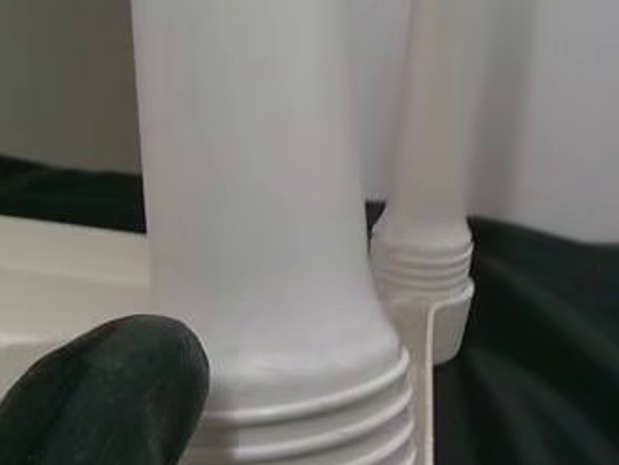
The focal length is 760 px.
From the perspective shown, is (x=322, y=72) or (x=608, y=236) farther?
(x=608, y=236)

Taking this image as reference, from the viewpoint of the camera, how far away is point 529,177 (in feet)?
1.699

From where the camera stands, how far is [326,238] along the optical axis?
0.115 metres

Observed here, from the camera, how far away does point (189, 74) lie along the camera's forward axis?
108 mm

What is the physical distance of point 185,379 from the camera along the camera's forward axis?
88 mm

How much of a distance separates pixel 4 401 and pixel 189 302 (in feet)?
0.132

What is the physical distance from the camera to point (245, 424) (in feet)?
0.345

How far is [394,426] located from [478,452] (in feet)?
0.815

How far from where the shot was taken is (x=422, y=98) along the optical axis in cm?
35.3

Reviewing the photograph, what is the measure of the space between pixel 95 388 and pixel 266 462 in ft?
0.126

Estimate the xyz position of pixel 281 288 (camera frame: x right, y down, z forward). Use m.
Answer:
(-0.004, 0.008, 0.111)

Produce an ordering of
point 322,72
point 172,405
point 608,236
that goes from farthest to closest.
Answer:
1. point 608,236
2. point 322,72
3. point 172,405

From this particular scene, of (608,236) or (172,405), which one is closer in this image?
(172,405)

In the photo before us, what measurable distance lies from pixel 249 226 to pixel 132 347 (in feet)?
0.102

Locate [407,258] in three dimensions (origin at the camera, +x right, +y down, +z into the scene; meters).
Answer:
(0.049, 0.013, 0.373)

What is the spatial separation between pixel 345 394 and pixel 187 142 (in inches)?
1.68

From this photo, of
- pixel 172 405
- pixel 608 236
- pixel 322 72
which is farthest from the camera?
pixel 608 236

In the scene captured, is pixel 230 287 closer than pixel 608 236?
Yes

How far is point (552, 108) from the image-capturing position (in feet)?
1.636

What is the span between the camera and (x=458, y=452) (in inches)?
13.43

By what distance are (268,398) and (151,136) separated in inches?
1.66

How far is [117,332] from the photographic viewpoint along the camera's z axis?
8.7cm

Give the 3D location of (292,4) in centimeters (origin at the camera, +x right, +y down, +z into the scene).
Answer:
(-0.2, -3.2, 10.9)
